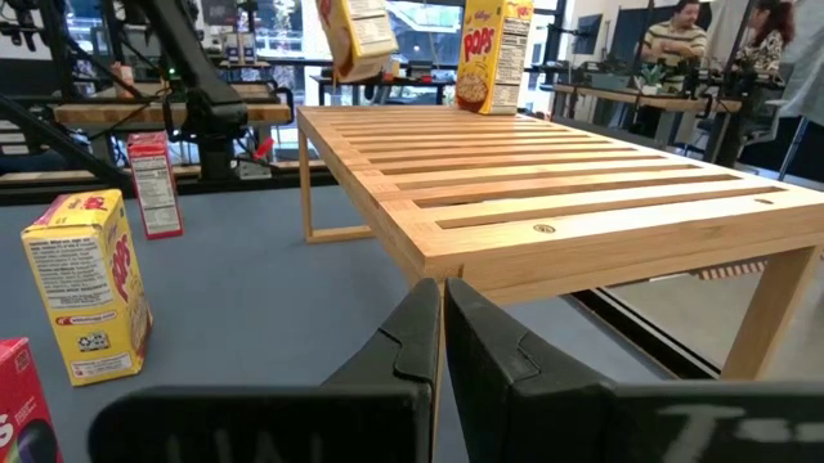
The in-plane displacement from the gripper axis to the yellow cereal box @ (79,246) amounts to 9 inches to the left and 2 inches down.
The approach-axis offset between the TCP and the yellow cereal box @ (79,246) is 6 inches.
